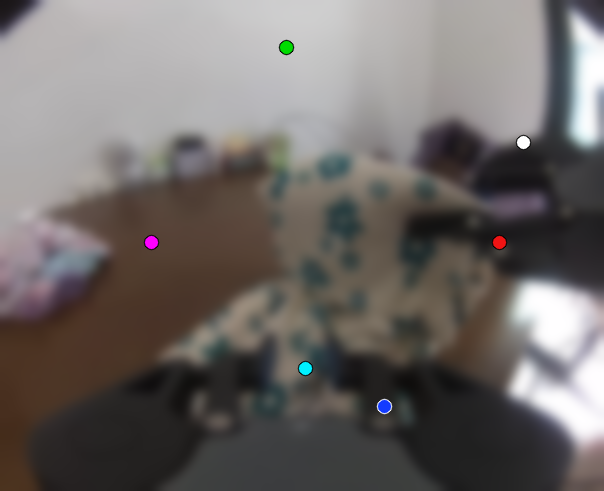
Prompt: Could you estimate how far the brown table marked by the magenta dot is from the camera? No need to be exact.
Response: about 343 millimetres

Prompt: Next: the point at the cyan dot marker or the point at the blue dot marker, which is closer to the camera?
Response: the point at the blue dot marker

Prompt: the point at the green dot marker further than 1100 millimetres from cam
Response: no

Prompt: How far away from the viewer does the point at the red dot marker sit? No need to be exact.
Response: about 131 millimetres

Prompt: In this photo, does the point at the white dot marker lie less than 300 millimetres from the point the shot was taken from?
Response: yes

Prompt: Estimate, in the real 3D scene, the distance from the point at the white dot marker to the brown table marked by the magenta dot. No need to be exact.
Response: about 428 millimetres

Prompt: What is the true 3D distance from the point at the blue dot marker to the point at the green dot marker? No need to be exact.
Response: about 896 millimetres

